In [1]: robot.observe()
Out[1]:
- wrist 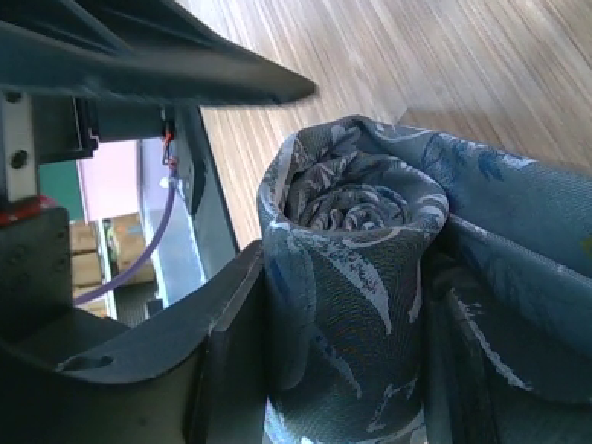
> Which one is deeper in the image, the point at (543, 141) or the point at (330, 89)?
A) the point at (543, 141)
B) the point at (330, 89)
B
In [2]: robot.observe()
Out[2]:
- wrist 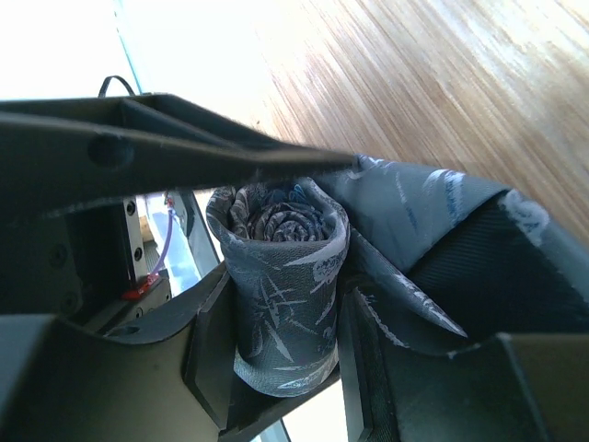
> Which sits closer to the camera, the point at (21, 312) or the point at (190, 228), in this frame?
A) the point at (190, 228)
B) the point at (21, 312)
B
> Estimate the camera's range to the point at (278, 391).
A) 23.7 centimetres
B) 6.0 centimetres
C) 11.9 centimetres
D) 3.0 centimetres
C
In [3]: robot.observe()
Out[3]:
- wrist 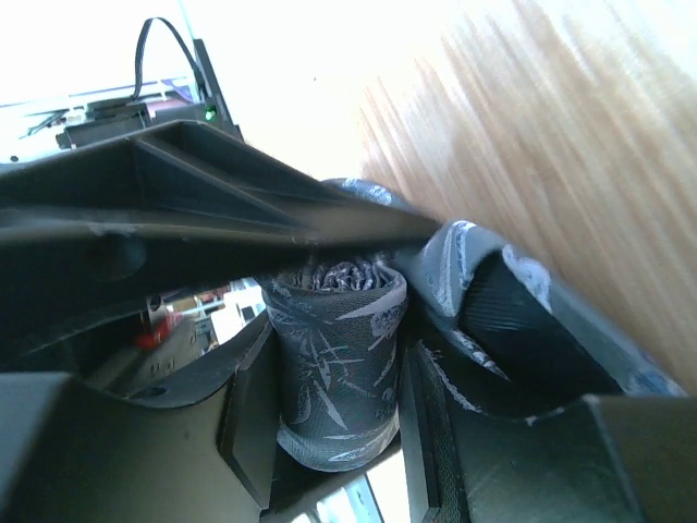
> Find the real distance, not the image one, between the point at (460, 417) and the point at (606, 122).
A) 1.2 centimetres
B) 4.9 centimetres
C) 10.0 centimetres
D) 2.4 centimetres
B
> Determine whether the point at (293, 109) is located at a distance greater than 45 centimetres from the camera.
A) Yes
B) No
B
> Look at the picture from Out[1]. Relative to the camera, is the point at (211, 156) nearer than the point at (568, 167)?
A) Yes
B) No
B
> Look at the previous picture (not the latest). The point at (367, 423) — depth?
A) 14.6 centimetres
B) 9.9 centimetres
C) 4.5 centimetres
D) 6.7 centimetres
D
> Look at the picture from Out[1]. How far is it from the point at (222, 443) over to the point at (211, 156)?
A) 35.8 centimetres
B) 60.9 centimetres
A
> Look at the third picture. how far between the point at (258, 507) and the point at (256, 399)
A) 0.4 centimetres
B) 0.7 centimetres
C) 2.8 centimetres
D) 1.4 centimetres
C
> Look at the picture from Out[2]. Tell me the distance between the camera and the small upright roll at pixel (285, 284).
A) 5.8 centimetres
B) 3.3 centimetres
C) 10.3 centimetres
C
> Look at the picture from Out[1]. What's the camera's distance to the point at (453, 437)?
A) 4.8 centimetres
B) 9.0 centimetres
B
